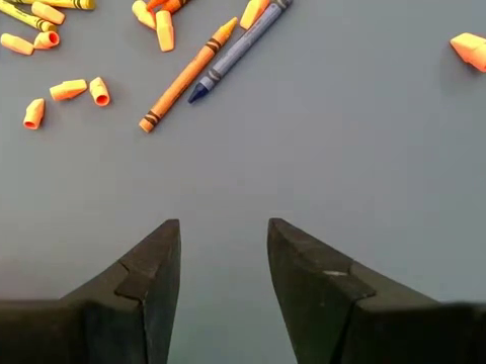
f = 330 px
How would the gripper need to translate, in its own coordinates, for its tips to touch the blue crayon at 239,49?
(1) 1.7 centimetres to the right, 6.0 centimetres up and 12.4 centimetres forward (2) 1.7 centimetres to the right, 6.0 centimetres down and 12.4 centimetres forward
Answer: 1
